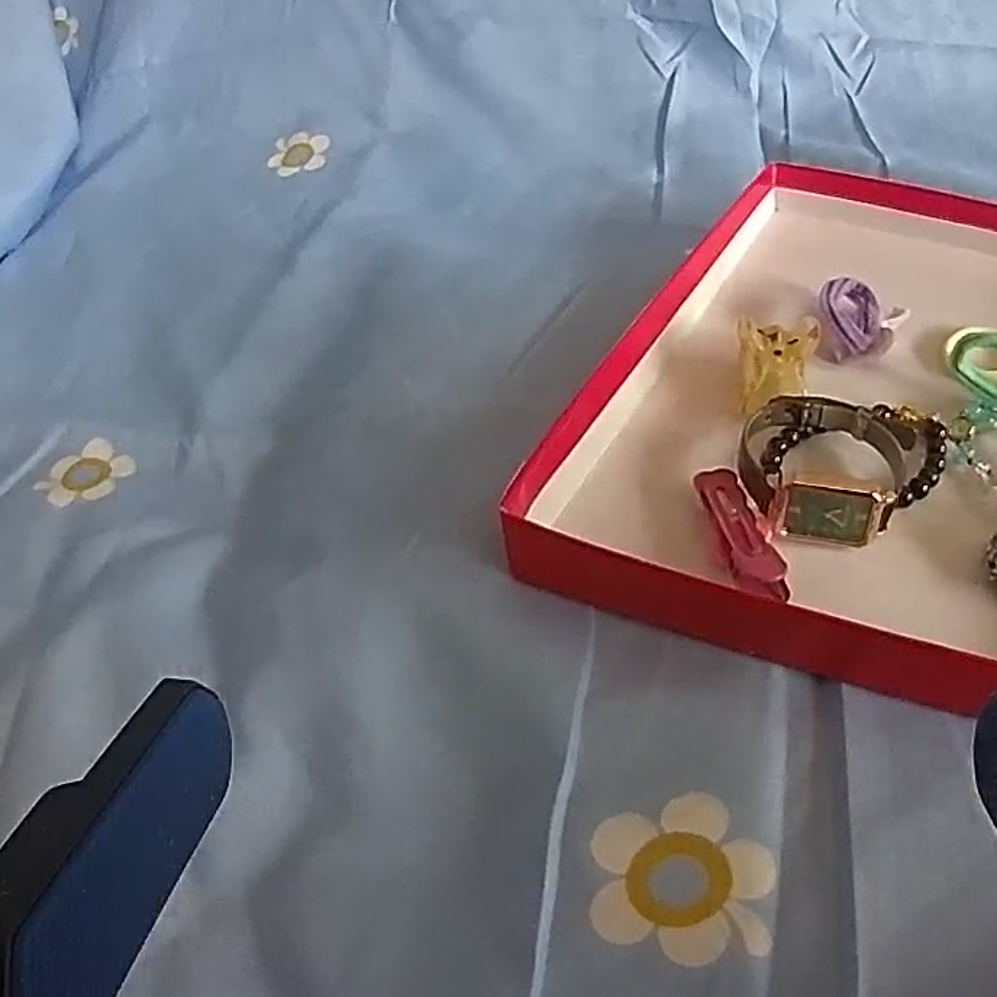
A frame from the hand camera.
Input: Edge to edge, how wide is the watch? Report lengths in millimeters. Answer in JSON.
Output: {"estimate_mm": 70}
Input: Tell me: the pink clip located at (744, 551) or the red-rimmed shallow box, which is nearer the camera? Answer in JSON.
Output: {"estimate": "pink clip"}
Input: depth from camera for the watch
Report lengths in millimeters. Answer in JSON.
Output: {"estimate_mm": 275}
